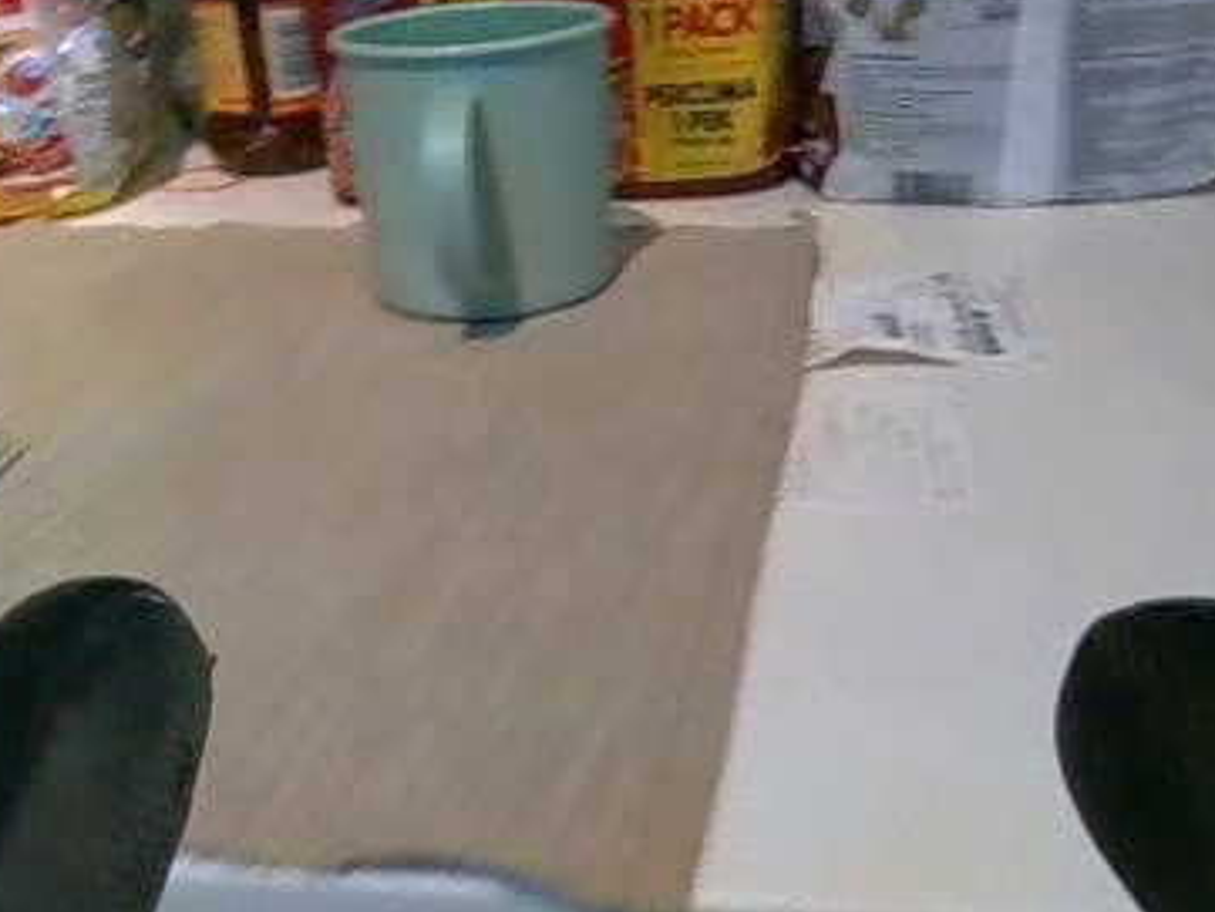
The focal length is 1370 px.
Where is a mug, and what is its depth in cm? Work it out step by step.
Pixel: (476, 149)
Endpoints: (357, 172), (615, 153)
Size in pixels = sqrt((615 - 357)^2 + (172 - 153)^2) = 259 px
True size: about 7.7 cm
Distance from the camera = focal length * true size / size in pixels = 1370 * 7.7 / 259 = 40.7 cm
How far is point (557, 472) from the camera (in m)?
0.320
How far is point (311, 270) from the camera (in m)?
0.461
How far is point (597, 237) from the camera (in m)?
0.414
